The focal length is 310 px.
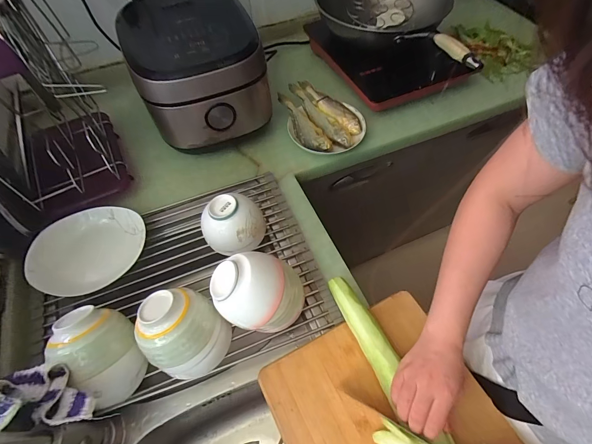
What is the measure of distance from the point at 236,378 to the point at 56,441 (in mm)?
228

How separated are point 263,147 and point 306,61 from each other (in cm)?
40.6

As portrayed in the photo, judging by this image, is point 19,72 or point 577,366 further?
point 19,72

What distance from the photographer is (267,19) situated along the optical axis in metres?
1.128

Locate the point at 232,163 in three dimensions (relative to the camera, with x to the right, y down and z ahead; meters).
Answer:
(-0.140, -0.129, 0.698)

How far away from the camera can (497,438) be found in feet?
1.305

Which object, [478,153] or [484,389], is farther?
[478,153]

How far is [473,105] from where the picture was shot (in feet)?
2.672

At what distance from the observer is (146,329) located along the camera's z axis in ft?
1.350

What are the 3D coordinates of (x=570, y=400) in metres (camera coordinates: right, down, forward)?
(0.226, 0.147, 0.248)

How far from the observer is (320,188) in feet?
2.648

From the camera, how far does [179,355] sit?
0.418 meters

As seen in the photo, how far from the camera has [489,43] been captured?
2.983 feet

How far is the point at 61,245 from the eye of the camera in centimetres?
56.6

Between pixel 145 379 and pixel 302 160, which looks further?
pixel 302 160

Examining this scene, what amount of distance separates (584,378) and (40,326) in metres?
0.713

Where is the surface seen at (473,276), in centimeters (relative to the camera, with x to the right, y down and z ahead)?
(22.5, 6.9, 38.8)

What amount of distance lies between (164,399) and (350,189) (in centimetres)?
62.4

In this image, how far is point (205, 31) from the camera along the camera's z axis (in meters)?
0.594

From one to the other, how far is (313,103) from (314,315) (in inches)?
20.31

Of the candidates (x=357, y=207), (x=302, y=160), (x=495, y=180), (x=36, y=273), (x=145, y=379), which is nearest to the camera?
(x=495, y=180)

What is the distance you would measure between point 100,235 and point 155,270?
0.129 m

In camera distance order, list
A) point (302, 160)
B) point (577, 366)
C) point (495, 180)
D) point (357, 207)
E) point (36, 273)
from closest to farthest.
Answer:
point (577, 366) → point (495, 180) → point (36, 273) → point (302, 160) → point (357, 207)
